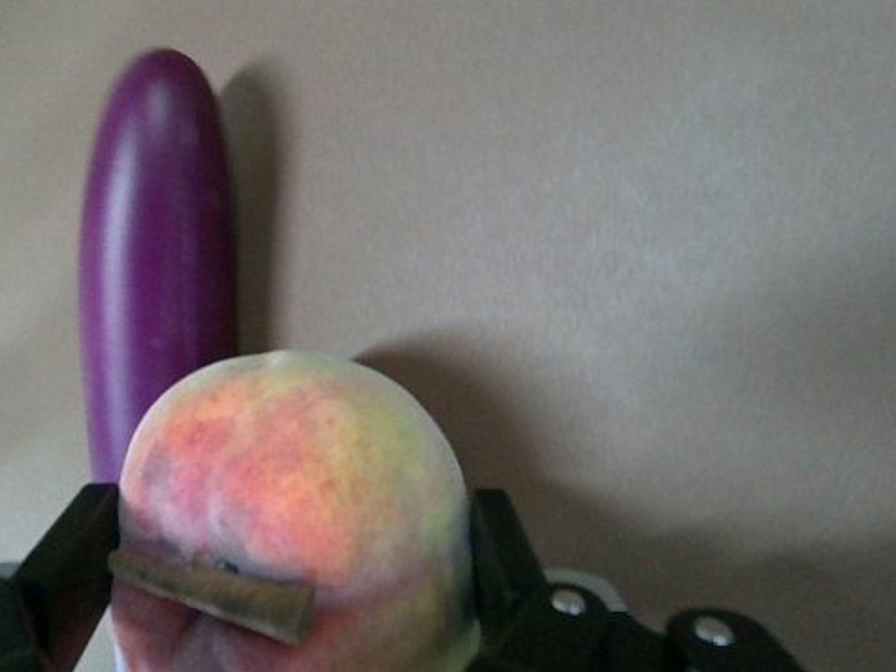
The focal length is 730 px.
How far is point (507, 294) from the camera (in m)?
0.17
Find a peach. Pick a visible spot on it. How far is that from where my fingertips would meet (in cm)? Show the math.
Where the fingertips would meet: pixel (301, 514), depth ≈ 16.4 cm
Peach: pixel (283, 464), depth ≈ 13.2 cm
Ahead = object depth - fingertip depth = 13.2 - 16.4 = -3.2 cm
Right of the fingertips ≈ -0.1 cm
Down from the fingertips ≈ -2.1 cm
Straight-line distance = sqrt(ahead^2 + right^2 + down^2) = sqrt((-3.2)^2 + (-0.1)^2 + (-2.1)^2) = 3.8 cm
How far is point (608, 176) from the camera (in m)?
0.16
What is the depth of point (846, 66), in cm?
13.7
